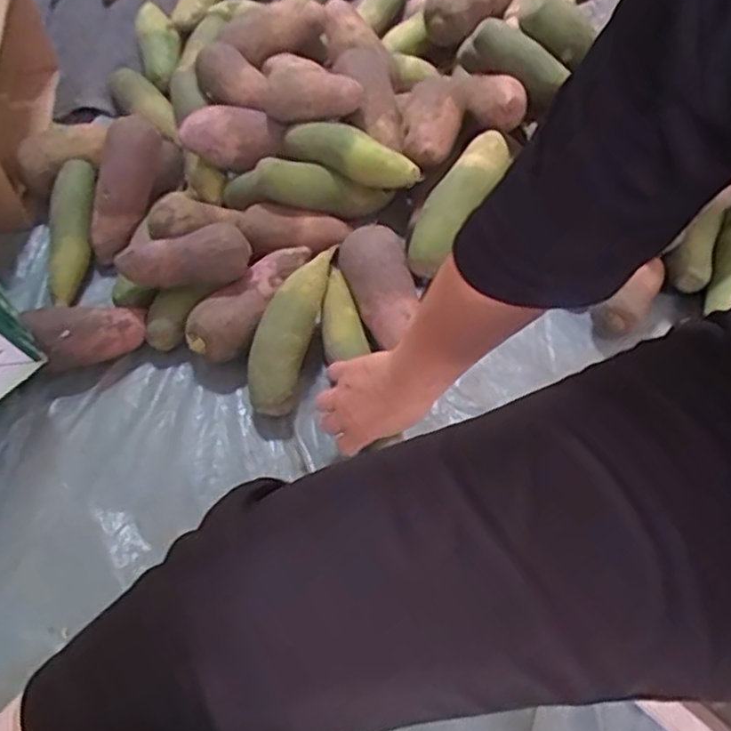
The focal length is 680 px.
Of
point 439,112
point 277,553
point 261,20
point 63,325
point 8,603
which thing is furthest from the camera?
point 261,20

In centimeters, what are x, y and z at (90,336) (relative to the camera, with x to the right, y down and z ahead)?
(-30.4, -3.2, 74.4)

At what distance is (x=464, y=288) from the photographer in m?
0.45

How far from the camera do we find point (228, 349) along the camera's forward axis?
750 millimetres

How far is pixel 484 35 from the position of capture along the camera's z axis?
891 millimetres

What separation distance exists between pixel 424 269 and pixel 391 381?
246 mm

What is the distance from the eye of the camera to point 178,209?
79.7cm

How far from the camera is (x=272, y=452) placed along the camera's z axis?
0.72 m

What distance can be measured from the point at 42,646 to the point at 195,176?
1.955ft

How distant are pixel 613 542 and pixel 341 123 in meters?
0.68

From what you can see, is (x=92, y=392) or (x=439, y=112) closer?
(x=92, y=392)

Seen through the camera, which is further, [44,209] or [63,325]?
[44,209]

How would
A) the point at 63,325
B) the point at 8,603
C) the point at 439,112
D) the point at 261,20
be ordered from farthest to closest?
1. the point at 261,20
2. the point at 439,112
3. the point at 63,325
4. the point at 8,603

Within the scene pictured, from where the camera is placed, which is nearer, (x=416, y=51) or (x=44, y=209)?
(x=44, y=209)

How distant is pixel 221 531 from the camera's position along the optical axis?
0.935 feet

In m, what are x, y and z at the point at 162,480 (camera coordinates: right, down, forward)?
(-0.213, 0.121, 0.704)

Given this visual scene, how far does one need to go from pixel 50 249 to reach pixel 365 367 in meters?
0.50

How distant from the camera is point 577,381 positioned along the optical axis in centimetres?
41.0

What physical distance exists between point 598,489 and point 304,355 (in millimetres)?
463

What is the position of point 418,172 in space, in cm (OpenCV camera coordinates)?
(6.1, -22.3, 80.3)

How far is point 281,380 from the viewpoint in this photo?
2.331 ft

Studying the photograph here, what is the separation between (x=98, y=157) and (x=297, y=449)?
51.4 centimetres

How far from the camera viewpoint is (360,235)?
31.46 inches
